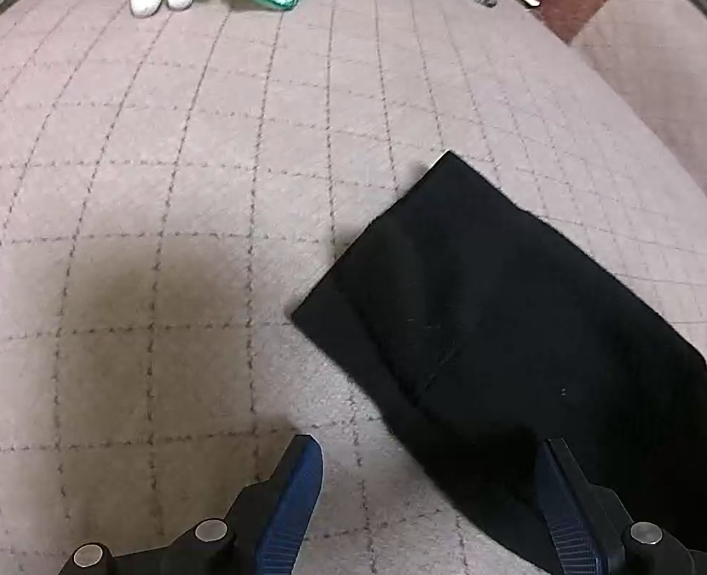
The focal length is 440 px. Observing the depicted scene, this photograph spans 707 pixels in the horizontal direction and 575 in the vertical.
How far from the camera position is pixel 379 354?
15.2 centimetres

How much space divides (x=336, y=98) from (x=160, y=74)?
0.308 ft

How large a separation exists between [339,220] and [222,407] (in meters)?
0.089

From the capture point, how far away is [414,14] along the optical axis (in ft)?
1.042

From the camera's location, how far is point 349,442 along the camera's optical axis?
0.444 ft

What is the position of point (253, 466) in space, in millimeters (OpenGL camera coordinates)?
(-31, -52, -122)

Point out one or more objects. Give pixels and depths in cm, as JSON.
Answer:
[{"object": "pink quilted bed cover", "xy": [145, 229], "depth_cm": 14.6}, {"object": "black pants", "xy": [505, 331], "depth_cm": 16.5}]

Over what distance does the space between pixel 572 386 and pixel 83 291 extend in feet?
0.629

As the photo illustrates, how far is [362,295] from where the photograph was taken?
0.514ft

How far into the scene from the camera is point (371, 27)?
279mm

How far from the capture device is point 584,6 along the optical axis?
0.452 m

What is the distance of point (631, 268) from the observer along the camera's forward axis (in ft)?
0.843

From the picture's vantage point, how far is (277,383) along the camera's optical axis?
13.7 cm

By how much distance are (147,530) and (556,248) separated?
193mm

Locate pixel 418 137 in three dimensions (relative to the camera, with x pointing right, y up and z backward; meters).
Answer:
(0.033, 0.082, -0.231)

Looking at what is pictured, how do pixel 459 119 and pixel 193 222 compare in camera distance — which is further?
pixel 459 119

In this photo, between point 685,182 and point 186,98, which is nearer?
point 186,98

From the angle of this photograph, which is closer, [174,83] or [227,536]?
[227,536]
